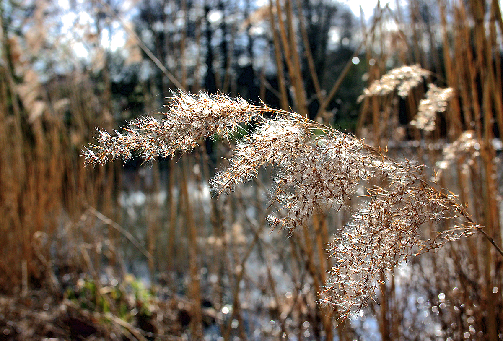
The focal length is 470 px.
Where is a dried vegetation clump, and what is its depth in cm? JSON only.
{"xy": [308, 182], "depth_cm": 29.8}
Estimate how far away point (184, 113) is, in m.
0.29
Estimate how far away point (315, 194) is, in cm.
29.6
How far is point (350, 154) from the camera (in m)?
0.30
